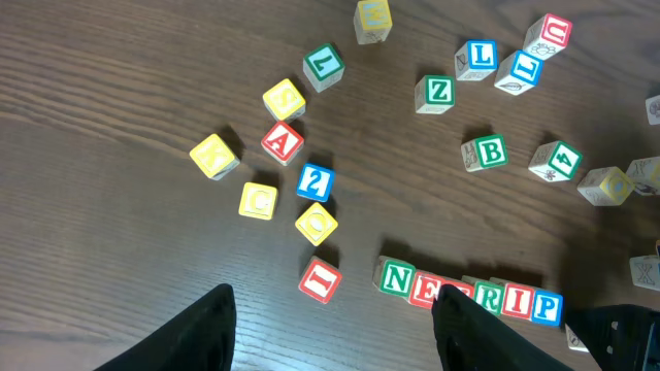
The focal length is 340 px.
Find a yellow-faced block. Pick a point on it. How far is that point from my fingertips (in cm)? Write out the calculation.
Where the fingertips would meet: at (328, 304), depth ≈ 9.5 cm
Yellow-faced block: at (317, 225), depth ≈ 30.7 cm
Ahead = object depth − fingertip depth = 30.7 − 9.5 = 21.2 cm
Right of the fingertips ≈ -1.3 cm
Down from the fingertips ≈ 0.2 cm
Total distance = √(ahead² + right² + down²) = √(21.2² + (-1.3)² + 0.2²) = 21.2 cm
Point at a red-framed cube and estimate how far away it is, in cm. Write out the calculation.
Pixel: (283, 142)
Opposite edges: (269, 131), (295, 154)
Apparent span = √((295 − 269)² + (154 − 131)²) = 35 px
True span ≈ 3.2 cm
Depth = focal length × true span / apparent span = 340 × 3.2 / 35 = 31.1 cm
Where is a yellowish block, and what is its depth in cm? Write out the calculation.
Pixel: (283, 98)
Opposite edges: (273, 86), (295, 117)
Apparent span = √((295 − 273)² + (117 − 86)²) = 38 px
True span ≈ 3.5 cm
Depth = focal length × true span / apparent span = 340 × 3.5 / 38 = 31.3 cm
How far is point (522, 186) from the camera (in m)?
0.36
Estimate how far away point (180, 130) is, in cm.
33.0
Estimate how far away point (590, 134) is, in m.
0.37
